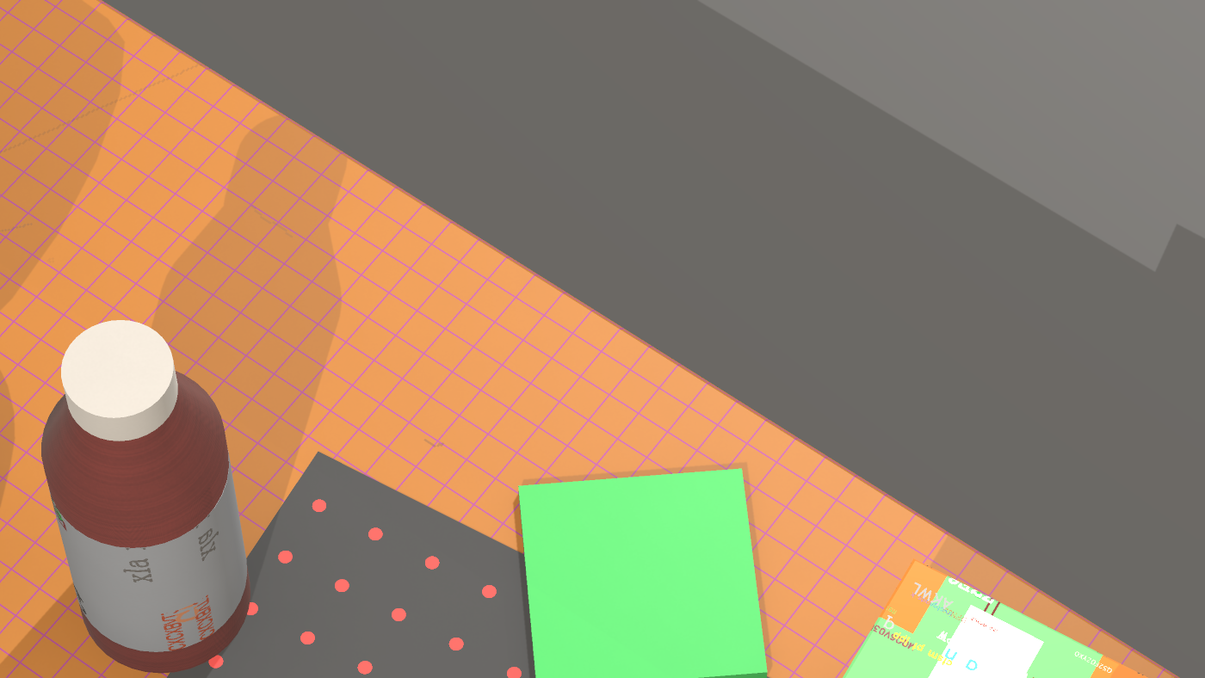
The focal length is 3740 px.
Report the depth value at the spot at [670, 591]. Give it in centimeters.
112 cm
I want to know how far the spot at [428, 476] is from the camera. Give it in centimeters.
114 cm
Could you estimate how far the spot at [633, 548] is from the camera (centimeters)?
112 cm
